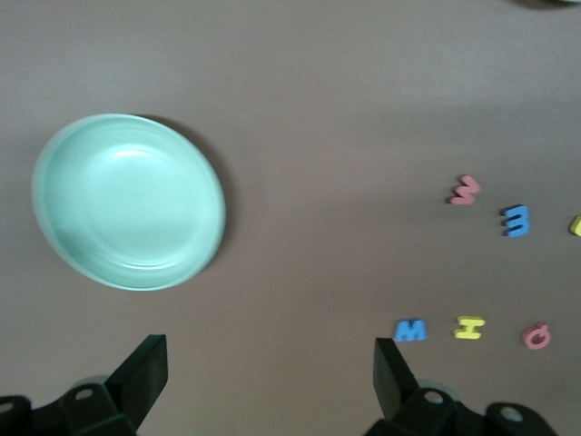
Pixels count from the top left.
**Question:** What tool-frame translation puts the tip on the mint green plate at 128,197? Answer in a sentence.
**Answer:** The hand-frame displacement from the fingertips to the mint green plate at 128,197 is 17.7 cm left, 6.9 cm up and 24.0 cm forward.

